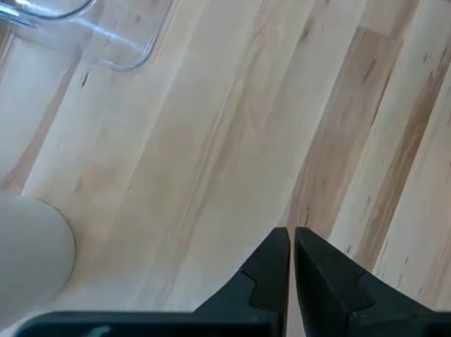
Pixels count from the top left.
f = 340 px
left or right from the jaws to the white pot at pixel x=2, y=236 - left
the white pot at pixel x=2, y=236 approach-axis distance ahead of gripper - 8.3 centimeters
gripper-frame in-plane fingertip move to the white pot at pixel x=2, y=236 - left 16.7 centimeters and down 4.3 centimeters
